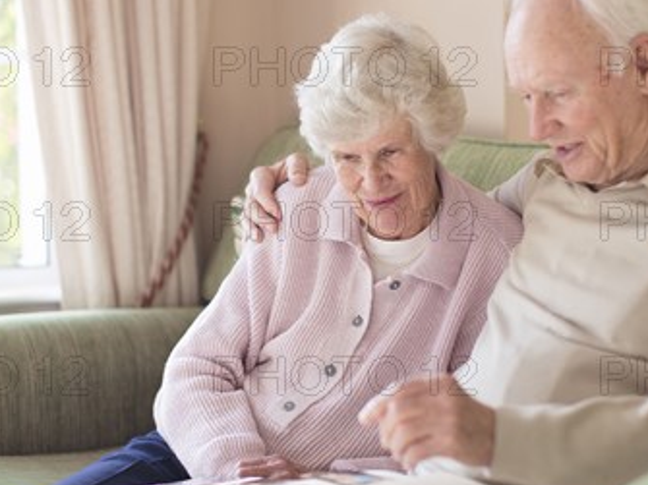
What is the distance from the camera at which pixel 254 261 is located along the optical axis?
2441mm

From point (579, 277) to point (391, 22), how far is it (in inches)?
22.6

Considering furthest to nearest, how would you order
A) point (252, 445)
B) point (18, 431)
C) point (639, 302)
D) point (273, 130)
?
1. point (273, 130)
2. point (18, 431)
3. point (252, 445)
4. point (639, 302)

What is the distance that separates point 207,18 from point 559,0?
5.53 ft

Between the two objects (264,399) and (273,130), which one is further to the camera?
(273,130)

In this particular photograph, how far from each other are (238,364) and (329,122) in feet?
1.37

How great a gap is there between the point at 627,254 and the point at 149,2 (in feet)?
5.72

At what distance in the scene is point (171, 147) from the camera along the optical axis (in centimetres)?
349

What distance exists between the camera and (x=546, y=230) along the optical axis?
2.15 meters

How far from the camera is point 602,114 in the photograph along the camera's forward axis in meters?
2.04

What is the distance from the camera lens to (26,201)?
367 centimetres

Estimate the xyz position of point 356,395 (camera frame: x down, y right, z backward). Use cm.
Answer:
(24, 5, -232)

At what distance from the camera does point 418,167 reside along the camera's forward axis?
235cm

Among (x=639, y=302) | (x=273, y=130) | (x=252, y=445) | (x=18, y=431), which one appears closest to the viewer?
(x=639, y=302)

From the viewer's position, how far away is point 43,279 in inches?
145

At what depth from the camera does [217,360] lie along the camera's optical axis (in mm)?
2411

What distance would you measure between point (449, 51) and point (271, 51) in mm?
690

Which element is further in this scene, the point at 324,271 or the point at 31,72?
the point at 31,72

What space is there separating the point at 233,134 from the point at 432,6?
702mm

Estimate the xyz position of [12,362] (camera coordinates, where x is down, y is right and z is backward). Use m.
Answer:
(0.23, -0.60, -2.91)

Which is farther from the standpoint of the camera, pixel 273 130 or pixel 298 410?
pixel 273 130

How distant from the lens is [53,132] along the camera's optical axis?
3381mm

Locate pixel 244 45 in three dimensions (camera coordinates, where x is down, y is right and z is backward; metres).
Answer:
(-0.49, -0.20, -3.74)
